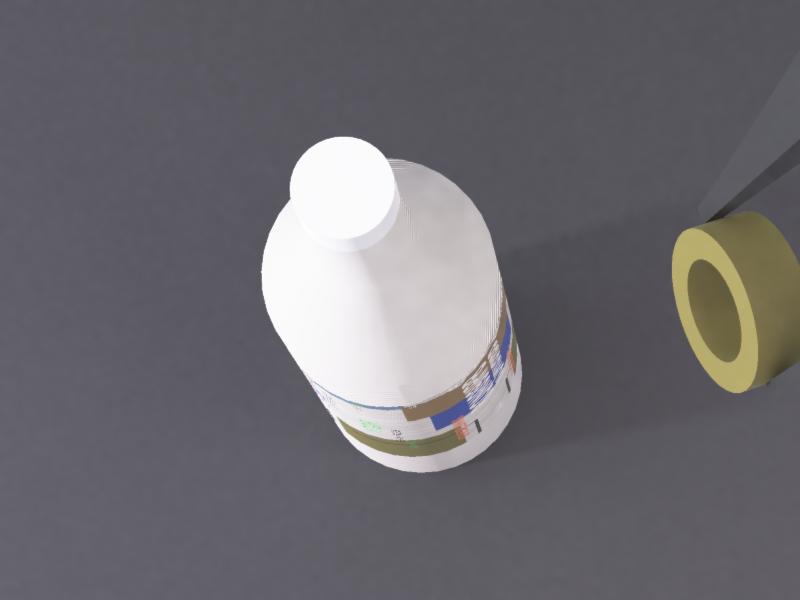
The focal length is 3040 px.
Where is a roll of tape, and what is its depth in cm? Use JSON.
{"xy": [739, 299], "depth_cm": 88.2}
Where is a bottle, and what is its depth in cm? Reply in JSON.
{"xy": [393, 306], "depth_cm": 93.8}
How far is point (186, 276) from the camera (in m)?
1.18
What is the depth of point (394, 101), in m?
1.19
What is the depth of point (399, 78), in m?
1.19
